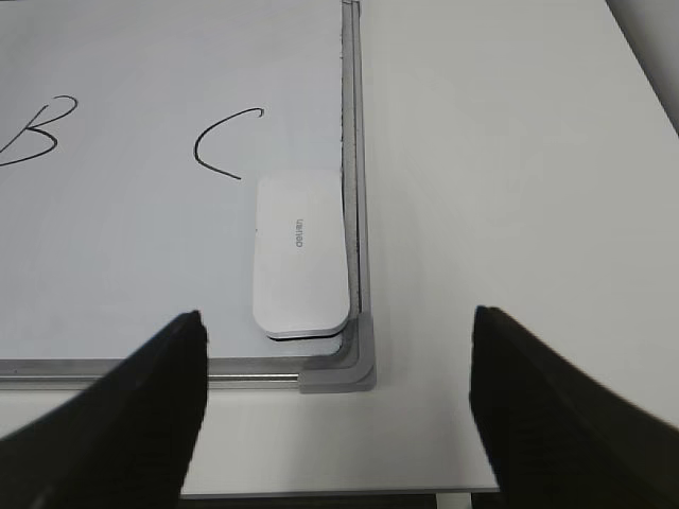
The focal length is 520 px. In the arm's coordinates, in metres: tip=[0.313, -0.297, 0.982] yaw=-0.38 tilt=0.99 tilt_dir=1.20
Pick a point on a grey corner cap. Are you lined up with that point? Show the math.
Grey corner cap: at (354, 375)
Where the gripper would land, going straight down: (333, 476)
Gap right in the image ≈ 0.013 m
Gap up in the image ≈ 0.055 m
Image right, in the arm's axes = (cos(yaw), sin(yaw)) = (cos(-0.38), sin(-0.38)) = (0.929, -0.371)
Image up, in the arm's axes = (-sin(yaw), cos(yaw)) = (0.371, 0.929)
Move = gap right × image right + gap up × image up = 0.013 × (0.929, -0.371) + 0.055 × (0.371, 0.929) = (0.032, 0.046) m
Goal = tip + move = (0.313, -0.297) + (0.032, 0.046) = (0.345, -0.251) m
Distance to move = √(0.032² + 0.046²) = 0.056 m
Lined up (within 0.02 m)? 0.056 ≥ 0.02, so no
